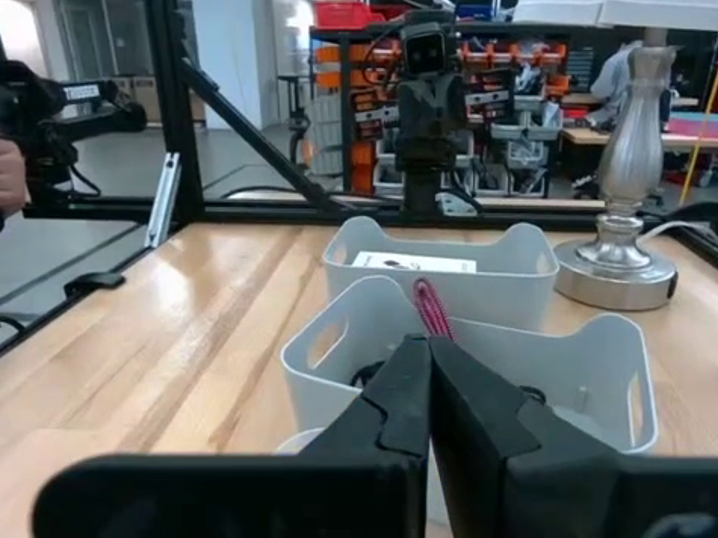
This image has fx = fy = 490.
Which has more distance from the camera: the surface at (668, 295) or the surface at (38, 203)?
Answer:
The surface at (38, 203)
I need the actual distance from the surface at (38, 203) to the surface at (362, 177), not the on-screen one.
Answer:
Roughly 193.6 centimeters
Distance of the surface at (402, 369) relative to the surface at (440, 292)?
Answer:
Roughly 33.4 centimeters
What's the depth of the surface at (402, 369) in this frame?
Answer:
Roughly 8.5 centimeters
